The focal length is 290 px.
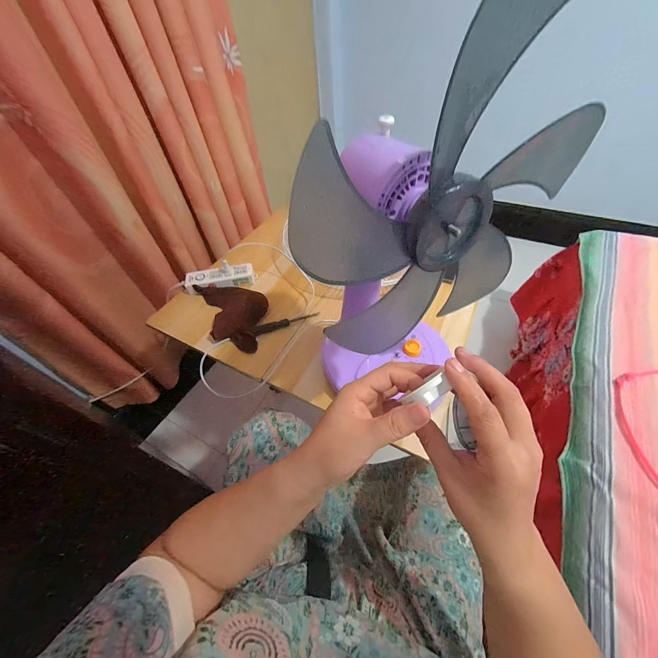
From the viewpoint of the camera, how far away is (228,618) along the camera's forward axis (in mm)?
257

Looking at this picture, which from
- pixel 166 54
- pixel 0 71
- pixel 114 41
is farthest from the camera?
pixel 166 54

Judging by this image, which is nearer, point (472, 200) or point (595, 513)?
point (472, 200)

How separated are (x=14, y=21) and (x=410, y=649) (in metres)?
1.095

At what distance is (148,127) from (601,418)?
1.205 metres

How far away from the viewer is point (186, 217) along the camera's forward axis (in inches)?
35.01

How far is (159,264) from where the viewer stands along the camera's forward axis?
89.0 cm

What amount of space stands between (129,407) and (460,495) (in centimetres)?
116.0

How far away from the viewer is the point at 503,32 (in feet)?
0.599

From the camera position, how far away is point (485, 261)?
1.169ft

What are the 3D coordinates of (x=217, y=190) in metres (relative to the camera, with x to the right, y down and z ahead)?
(-0.363, -0.450, 0.932)

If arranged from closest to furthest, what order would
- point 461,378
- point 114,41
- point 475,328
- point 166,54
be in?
point 461,378 < point 114,41 < point 166,54 < point 475,328

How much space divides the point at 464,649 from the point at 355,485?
36.3 cm

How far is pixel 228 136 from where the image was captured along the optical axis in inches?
35.66

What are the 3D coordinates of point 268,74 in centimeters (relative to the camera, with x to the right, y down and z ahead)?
(-28.5, -119.0, 133.6)

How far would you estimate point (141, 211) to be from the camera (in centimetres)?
80.0

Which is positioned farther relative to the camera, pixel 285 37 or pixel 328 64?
pixel 328 64

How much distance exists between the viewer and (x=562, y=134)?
1.654 metres

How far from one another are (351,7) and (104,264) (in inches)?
70.68

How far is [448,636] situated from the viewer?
36.7cm

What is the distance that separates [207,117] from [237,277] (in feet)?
1.632

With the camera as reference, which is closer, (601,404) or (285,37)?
(601,404)

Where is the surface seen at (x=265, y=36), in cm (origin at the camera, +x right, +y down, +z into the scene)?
(-27.8, -128.6, 125.8)
